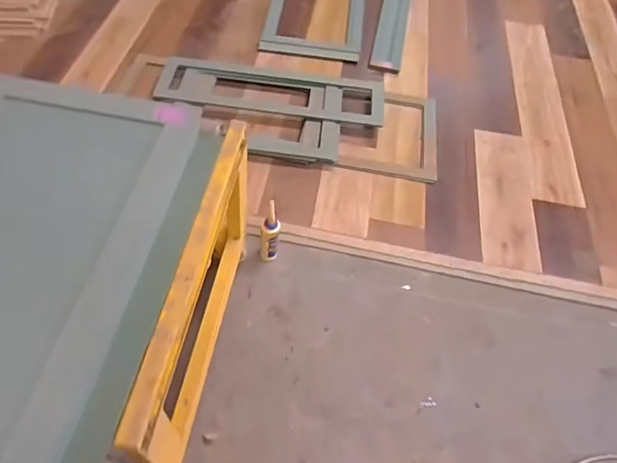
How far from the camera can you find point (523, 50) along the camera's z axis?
7.778 ft

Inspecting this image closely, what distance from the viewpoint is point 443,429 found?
4.363 feet

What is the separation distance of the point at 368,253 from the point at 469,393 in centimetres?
52.5

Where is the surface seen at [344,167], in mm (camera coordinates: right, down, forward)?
(139, -252, 1797)

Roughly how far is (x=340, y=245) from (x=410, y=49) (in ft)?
3.961

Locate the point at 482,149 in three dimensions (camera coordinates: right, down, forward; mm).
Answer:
(705, -336, 1921)

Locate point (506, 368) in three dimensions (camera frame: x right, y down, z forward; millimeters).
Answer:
(616, 428, 1480)

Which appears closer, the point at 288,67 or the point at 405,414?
the point at 405,414

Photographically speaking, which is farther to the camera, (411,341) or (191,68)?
(191,68)

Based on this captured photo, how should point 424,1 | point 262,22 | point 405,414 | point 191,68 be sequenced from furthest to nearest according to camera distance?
1. point 424,1
2. point 262,22
3. point 191,68
4. point 405,414

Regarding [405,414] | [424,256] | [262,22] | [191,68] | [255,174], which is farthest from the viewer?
[262,22]

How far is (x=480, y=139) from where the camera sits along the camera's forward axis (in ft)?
6.409

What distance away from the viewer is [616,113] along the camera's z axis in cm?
212.7

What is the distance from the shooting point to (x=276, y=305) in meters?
1.440

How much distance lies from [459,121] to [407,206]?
0.552 meters

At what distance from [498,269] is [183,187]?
1125 millimetres

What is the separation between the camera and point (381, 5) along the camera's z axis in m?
2.475

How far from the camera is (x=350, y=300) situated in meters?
1.486

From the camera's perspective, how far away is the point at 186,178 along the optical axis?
0.981 metres

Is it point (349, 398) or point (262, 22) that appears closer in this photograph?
point (349, 398)

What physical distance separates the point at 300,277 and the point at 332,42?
130.0 cm

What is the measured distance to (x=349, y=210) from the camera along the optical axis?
5.506 feet

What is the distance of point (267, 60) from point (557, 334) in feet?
5.360
